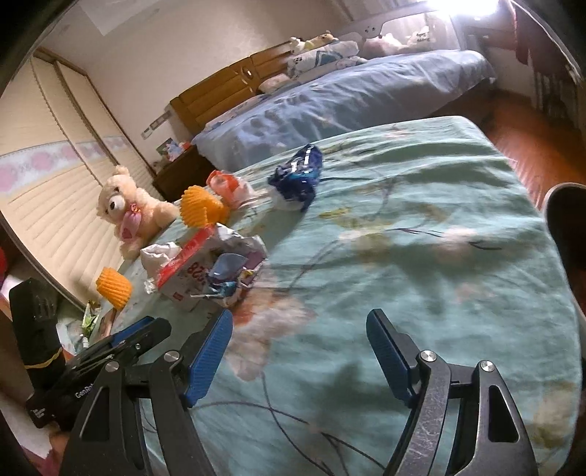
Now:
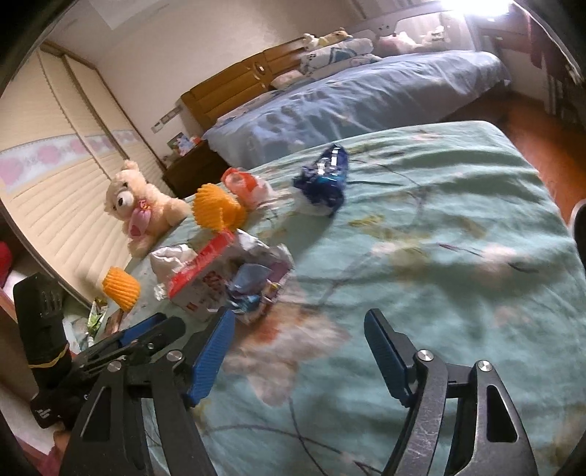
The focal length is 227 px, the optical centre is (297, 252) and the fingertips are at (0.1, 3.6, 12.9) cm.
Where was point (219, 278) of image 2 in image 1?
[202, 269]
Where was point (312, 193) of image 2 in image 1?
[284, 189]
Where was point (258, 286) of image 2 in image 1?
[235, 273]
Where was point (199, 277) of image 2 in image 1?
[183, 268]
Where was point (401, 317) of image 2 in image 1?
[363, 295]
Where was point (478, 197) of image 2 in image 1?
[442, 185]
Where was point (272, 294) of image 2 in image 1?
[247, 280]
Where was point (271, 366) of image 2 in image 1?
[247, 345]
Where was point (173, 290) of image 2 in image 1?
[161, 281]
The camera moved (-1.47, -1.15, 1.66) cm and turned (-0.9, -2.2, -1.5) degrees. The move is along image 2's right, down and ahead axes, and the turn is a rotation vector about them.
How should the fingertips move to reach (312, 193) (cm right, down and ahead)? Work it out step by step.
In image 1: (284, 189)
Lens distortion: small
With the camera's turn undone = (284, 189) rotated by (0.9, 2.2, 1.5) degrees = (294, 185)
Parallax in x = 294 - 312 = -18 px
Pixels from centre = 294 - 297 = -3 px
Depth = (focal length * move right - pixels from centre * move ahead) / parallax = (227 * (-1.47) - (-3) * 1.66) / (-18) = (-333.69 - (-4.98)) / (-18) = -328.71 / (-18) = 18.3 cm
Right of the camera = (x - centre x) * depth / focal length = (312 - 297) * 18.3 / 227 = 1.2 cm
Down from the camera = (y - centre y) * depth / focal length = (193 - 252) * 18.3 / 227 = -4.8 cm
From the fingertips = (right, down, depth) - fingertips = (1.2, -4.8, 18.3) - (0.1, 3.6, 12.9) = (1.1, -8.4, 5.4) cm
If I closed now, would that point be between the fingertips? no
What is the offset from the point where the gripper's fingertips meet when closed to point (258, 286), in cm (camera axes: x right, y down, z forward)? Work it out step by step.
In image 1: (235, 273)
Lens distortion: small
With the camera's turn undone = (235, 273) rotated by (0.9, 2.2, 1.5) degrees = (244, 268)
Parallax in y = 268 - 286 = -18 px
Pixels from centre = 268 - 252 = 16 px
Depth = (focal length * move down - pixels from centre * move ahead) / parallax = (227 * (-1.15) - 16 * 1.66) / (-18) = (-261.05 - 26.56) / (-18) = -287.61 / (-18) = 16.0 cm
Right of the camera = (x - centre x) * depth / focal length = (258 - 297) * 16.0 / 227 = -2.7 cm
Down from the camera = (y - centre y) * depth / focal length = (286 - 252) * 16.0 / 227 = 2.4 cm
From the fingertips = (right, down, depth) - fingertips = (-2.7, 2.4, 16.0) - (0.1, 3.6, 12.9) = (-2.8, -1.2, 3.1) cm
If I closed now, would that point be between the fingertips? no
